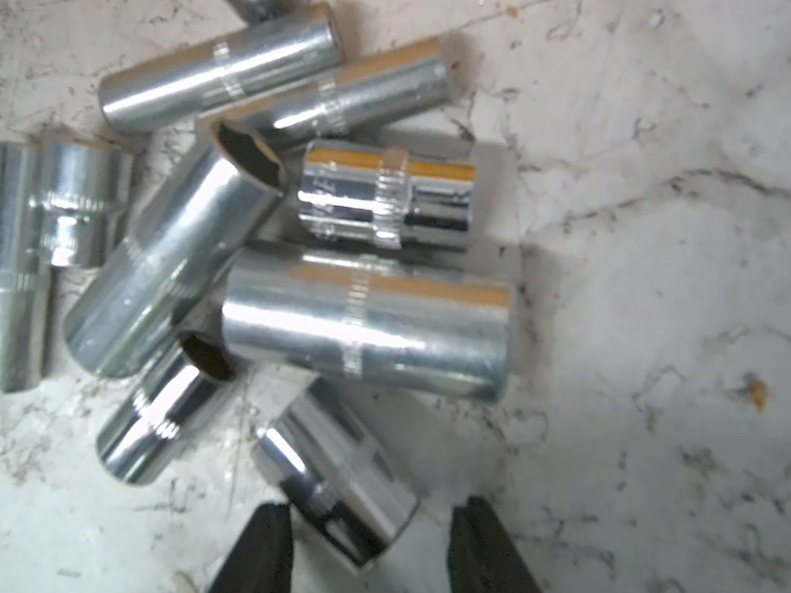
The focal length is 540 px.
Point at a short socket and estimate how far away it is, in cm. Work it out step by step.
Location: (338, 490)
Edges: (282, 411), (397, 539)
Apparent span = √((397 - 282)² + (539 - 411)²) = 172 px
True span ≈ 2.9 cm
Distance = focal length · true span / apparent span = 540 · 2.9 / 172 = 9.1 cm
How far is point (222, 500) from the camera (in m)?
0.108
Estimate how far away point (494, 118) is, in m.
0.102
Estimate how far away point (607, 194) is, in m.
0.098
